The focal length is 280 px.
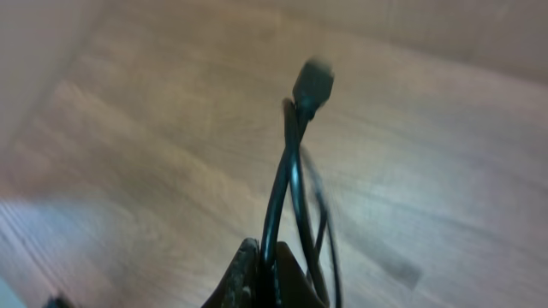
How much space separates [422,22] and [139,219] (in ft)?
2.059

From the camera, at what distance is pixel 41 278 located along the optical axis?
0.570 m

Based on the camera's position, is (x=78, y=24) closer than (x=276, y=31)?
No

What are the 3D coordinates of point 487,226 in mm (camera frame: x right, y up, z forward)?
(312, -106, 396)

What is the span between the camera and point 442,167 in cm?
43.6

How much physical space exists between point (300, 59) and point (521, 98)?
1.231ft

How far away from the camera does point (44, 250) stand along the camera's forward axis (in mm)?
590

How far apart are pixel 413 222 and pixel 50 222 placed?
0.730 meters

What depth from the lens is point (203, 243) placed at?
0.501m

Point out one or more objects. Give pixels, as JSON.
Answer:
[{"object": "small plug connector", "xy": [312, 83]}]

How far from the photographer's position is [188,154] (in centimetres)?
56.6

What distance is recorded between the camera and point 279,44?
0.590 metres

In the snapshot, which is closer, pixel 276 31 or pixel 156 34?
pixel 276 31

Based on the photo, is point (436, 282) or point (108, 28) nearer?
point (436, 282)

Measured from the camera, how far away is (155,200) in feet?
1.818

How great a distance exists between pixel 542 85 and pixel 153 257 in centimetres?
71.9

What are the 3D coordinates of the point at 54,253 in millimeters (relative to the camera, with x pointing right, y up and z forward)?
(-459, -214, 581)

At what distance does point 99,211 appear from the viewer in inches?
22.90
